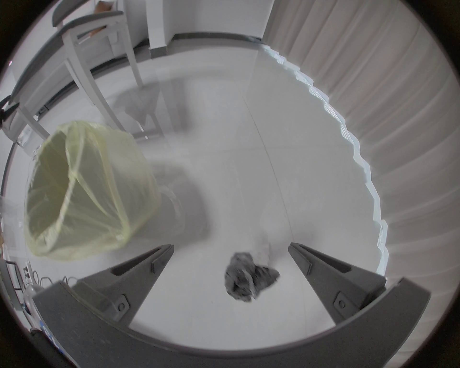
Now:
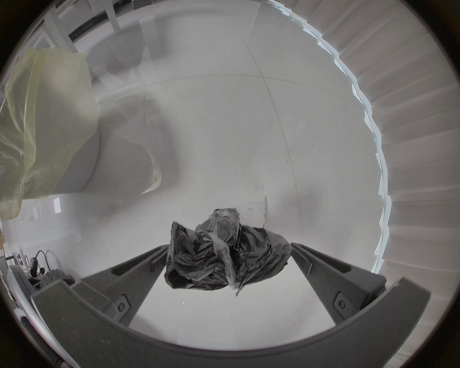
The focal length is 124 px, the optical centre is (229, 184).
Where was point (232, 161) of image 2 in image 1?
[245, 220]
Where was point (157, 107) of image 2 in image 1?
[189, 178]
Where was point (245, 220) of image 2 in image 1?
[256, 261]
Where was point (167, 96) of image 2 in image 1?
[196, 169]
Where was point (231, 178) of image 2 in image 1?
[245, 232]
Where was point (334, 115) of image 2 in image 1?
[323, 166]
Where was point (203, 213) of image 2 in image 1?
[226, 256]
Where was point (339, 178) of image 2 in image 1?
[329, 220]
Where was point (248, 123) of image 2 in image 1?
[255, 190]
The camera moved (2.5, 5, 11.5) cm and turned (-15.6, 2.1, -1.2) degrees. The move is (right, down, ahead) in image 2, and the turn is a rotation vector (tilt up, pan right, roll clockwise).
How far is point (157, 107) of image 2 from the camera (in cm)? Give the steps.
In image 1: (189, 178)
Lens distortion: too large to triangulate
Depth ≈ 21.4 cm
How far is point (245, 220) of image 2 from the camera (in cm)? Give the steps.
In image 1: (256, 261)
Lens distortion: too large to triangulate
Depth ≈ 23.6 cm
